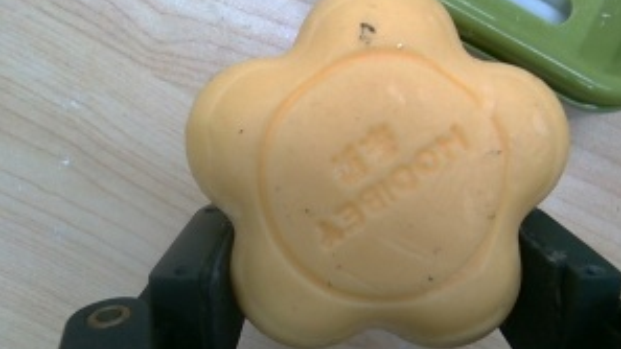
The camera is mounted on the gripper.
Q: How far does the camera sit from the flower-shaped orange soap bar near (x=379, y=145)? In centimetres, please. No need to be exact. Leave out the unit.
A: 7
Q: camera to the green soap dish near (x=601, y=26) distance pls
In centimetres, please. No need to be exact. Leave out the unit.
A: 14
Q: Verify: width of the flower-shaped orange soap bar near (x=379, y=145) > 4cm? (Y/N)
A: Y
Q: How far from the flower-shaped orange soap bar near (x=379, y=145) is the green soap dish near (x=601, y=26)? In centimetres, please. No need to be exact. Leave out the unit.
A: 11
